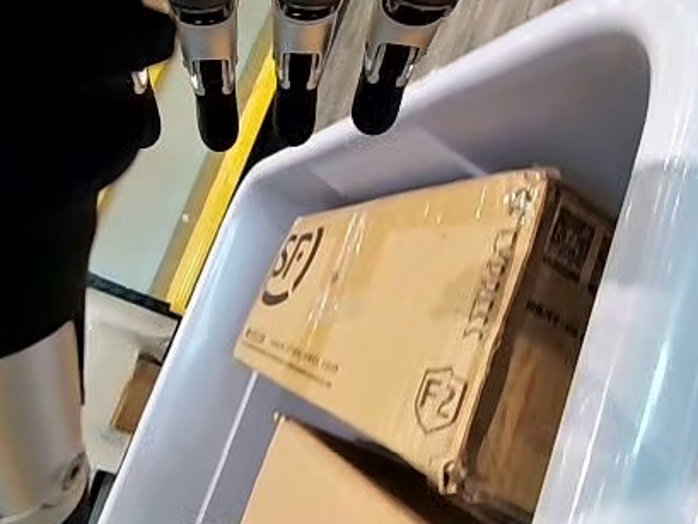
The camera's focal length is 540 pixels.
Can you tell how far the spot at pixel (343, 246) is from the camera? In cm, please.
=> 31.7 cm
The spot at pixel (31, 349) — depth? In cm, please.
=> 7.0 cm
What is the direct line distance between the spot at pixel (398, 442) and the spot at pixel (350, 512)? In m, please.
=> 0.093 m
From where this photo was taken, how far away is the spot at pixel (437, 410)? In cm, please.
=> 21.4 cm
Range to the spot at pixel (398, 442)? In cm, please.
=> 22.2 cm
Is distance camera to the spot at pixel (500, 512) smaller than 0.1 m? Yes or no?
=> no
